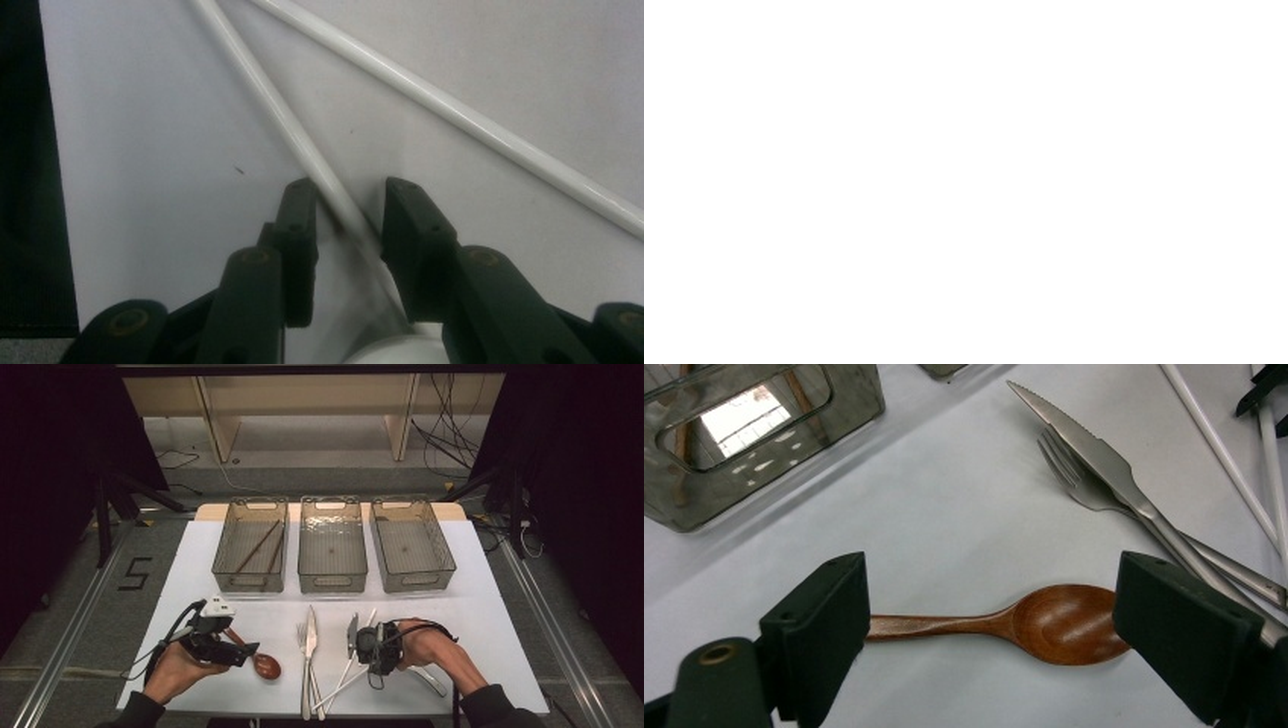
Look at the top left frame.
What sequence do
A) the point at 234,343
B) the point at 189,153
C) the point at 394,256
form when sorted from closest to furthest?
1. the point at 234,343
2. the point at 394,256
3. the point at 189,153

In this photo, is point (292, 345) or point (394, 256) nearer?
point (394, 256)

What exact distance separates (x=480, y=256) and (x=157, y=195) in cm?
9.5

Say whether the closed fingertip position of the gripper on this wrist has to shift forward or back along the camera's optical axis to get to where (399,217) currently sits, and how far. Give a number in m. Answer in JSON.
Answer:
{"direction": "back", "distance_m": 0.031}

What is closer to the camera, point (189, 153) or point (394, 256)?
point (394, 256)

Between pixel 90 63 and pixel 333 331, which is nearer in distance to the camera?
pixel 90 63

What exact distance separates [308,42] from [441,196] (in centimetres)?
6.6

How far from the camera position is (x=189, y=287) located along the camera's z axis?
113 mm

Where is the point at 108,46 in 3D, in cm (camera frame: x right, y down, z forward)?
(-6.3, -4.0, 9.8)

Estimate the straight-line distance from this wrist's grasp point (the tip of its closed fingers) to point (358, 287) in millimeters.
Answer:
31

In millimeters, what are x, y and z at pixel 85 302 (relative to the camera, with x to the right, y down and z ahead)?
(-81, 42, 113)

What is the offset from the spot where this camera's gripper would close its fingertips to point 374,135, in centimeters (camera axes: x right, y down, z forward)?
(0.8, -2.1, -0.6)

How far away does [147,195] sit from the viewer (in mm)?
107

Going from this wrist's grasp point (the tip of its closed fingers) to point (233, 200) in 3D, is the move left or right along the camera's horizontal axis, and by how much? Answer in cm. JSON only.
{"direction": "left", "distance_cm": 3.8}

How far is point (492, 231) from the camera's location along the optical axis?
0.375 feet

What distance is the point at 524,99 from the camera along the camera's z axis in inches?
4.17

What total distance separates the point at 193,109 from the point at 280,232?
0.06m

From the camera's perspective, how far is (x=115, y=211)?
4.22 inches

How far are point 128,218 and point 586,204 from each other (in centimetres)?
15.6

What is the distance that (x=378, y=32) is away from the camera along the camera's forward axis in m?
0.10

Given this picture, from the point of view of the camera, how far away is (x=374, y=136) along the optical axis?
0.11 metres

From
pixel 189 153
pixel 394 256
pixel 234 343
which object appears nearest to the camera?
pixel 234 343

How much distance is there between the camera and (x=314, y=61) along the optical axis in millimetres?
101

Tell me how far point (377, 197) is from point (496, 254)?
0.05m

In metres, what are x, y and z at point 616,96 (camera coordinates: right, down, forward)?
(0.096, -0.028, 0.107)

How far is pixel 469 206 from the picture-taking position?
0.11 metres

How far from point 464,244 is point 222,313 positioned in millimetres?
90
